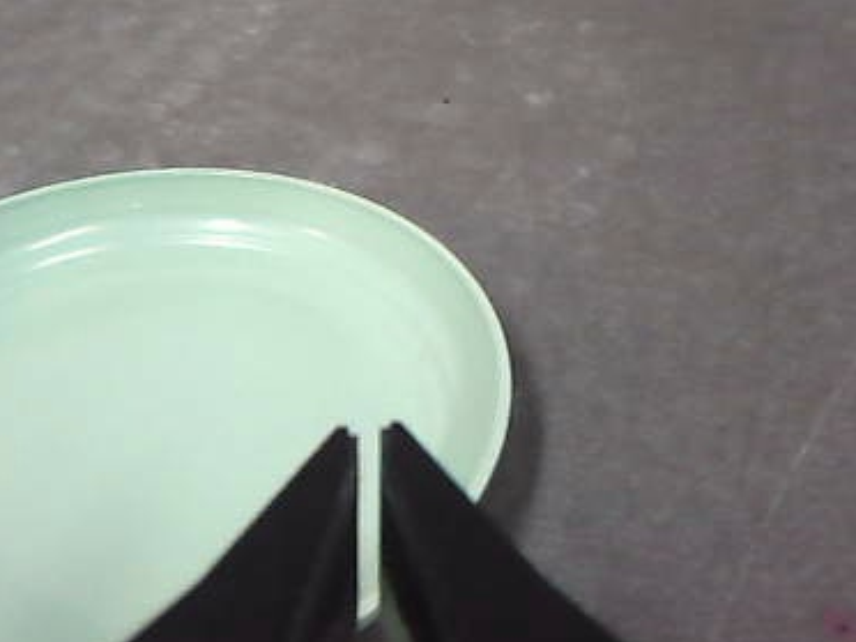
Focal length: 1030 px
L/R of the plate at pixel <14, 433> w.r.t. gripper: left
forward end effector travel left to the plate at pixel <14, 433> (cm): 14.2
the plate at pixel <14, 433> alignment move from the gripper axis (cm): left: 9.7, down: 8.9
